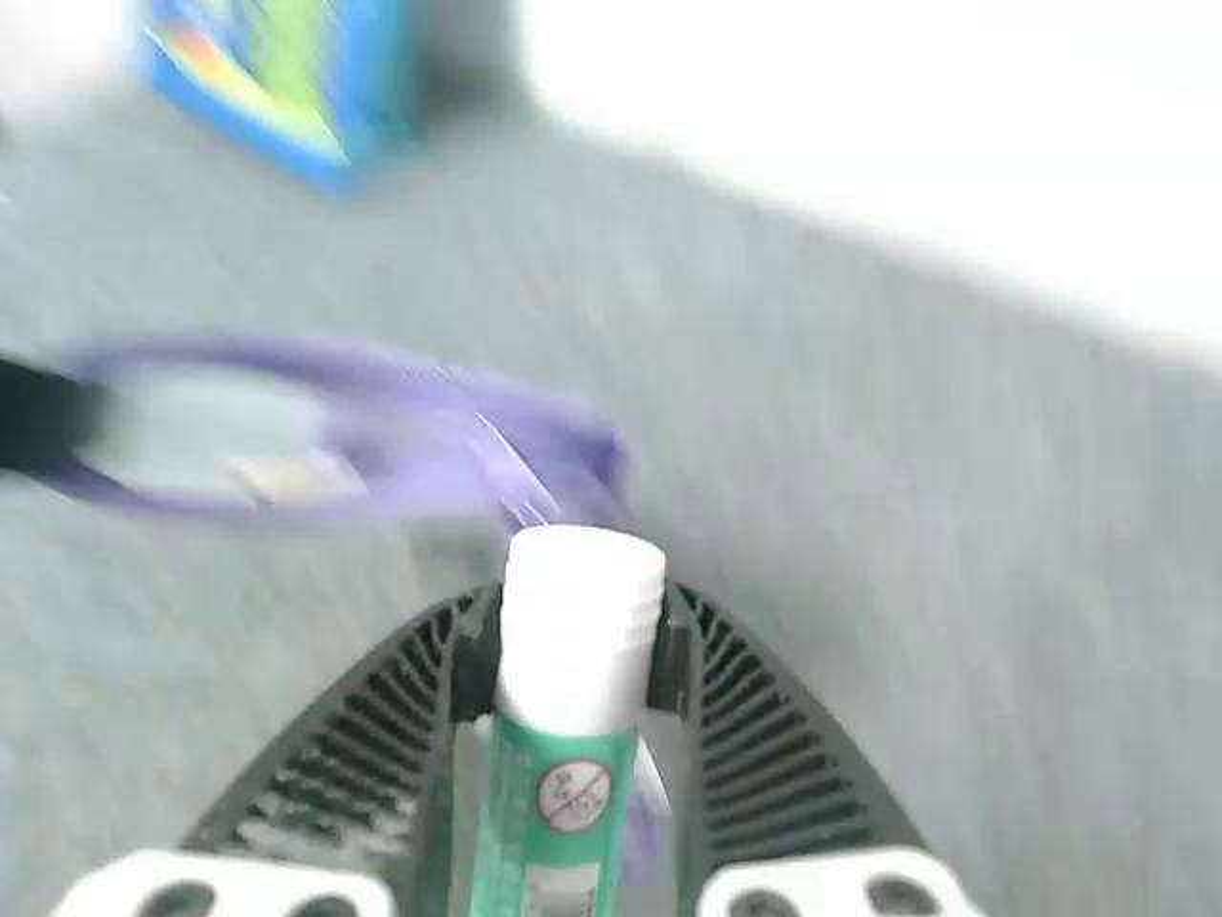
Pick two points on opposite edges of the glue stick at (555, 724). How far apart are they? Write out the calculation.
Physical size ≈ 2.0 cm
Endpoints: (495, 717), (637, 735)
Apparent size = √((637 - 495)² + (735 - 717)²) = 143 px
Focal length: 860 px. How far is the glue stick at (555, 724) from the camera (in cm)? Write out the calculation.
Depth = focal length · physical size / apparent size = 860 · 2.0 / 143 = 12.0 cm
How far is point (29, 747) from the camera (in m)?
0.329
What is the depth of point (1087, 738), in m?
0.319
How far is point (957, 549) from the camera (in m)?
0.373
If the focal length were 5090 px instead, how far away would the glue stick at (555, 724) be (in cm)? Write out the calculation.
Depth = focal length · physical size / apparent size = 5090 · 2.0 / 143 = 71.2 cm
